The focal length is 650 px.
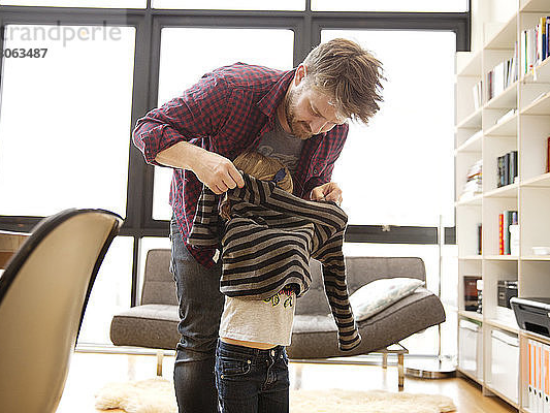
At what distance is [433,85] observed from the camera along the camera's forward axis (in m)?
4.82

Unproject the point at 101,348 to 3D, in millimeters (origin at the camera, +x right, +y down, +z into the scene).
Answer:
(-1235, 1011, 4640)

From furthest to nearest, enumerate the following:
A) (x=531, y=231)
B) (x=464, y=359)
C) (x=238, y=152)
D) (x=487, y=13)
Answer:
(x=487, y=13)
(x=464, y=359)
(x=531, y=231)
(x=238, y=152)

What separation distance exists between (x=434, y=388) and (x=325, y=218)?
2336 mm

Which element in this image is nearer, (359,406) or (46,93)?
(359,406)

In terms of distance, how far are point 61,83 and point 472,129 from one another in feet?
10.0

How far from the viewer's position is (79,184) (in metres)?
4.92

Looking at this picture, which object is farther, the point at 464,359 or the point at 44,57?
the point at 44,57

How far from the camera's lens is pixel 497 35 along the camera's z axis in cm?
347

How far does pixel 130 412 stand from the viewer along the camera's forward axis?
9.08ft

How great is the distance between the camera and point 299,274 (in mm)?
1414

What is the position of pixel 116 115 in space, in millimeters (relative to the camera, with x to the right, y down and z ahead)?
(-1206, -693, 4940)

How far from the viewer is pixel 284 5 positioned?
16.2 feet

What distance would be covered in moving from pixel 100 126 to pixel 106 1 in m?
0.99

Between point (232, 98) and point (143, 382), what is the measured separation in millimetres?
2201

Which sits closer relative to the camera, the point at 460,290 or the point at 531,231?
the point at 531,231

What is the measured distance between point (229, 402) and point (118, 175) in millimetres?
3743

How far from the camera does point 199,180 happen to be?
1457mm

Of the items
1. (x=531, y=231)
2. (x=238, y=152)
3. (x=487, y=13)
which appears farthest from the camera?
(x=487, y=13)

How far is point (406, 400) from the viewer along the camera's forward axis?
10.2ft

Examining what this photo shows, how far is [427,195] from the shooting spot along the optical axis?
186 inches

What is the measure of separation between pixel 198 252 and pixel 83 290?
0.70 m

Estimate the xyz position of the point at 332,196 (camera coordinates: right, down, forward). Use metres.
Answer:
(0.14, -0.02, 1.61)
